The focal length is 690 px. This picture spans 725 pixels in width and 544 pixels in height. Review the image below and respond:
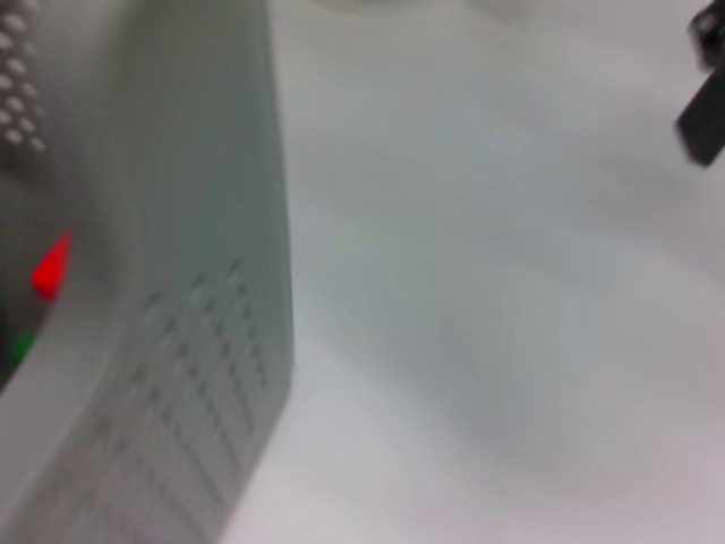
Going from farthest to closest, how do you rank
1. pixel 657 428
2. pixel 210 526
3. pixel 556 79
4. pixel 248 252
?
pixel 556 79, pixel 657 428, pixel 210 526, pixel 248 252

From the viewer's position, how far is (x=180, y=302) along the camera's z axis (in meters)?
0.116

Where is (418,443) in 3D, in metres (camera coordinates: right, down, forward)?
(0.022, 0.060, 0.246)

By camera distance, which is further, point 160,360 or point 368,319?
point 368,319

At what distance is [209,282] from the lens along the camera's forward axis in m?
0.125

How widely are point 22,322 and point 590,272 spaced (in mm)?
222

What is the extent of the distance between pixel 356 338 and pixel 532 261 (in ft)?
0.268

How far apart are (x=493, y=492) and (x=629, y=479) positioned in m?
0.048

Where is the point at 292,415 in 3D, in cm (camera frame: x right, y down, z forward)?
(-2.3, 5.0, 25.1)

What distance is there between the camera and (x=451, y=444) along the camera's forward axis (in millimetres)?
247

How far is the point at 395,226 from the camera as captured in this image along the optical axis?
0.964ft

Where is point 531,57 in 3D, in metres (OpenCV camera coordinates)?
(0.087, -0.109, 0.344)

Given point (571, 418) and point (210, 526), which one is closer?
point (210, 526)

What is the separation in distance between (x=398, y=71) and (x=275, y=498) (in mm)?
209

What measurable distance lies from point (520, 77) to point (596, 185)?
0.069m

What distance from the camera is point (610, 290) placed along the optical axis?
280 mm

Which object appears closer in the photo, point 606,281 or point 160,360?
point 160,360

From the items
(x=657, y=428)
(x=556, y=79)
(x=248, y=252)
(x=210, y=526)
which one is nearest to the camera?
(x=248, y=252)

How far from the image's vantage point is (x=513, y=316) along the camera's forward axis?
273 mm

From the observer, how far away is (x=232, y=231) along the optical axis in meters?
0.126

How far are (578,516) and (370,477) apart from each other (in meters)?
0.071

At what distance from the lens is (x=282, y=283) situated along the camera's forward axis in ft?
0.567

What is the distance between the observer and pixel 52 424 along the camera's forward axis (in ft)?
0.274
